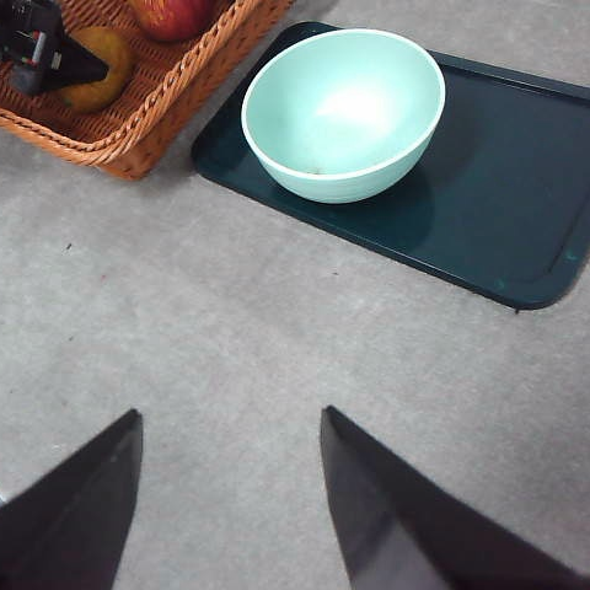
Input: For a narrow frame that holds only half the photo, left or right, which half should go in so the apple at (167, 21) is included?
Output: Left
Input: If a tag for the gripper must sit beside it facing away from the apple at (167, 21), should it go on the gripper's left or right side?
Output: Right
